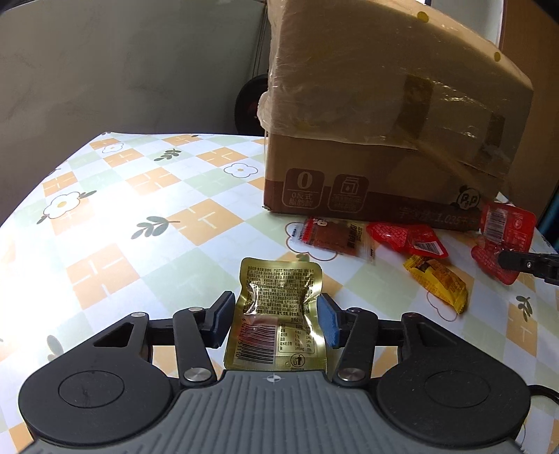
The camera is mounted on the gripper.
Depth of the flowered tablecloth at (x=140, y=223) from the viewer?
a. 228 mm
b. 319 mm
a
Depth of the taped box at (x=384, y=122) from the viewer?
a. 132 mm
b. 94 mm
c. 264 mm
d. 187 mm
d
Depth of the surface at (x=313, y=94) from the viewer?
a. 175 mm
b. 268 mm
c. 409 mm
a
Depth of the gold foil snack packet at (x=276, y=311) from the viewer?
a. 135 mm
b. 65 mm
a
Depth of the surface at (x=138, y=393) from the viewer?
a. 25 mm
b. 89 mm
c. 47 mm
c
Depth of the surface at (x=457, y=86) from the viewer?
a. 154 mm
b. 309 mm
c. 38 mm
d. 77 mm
a
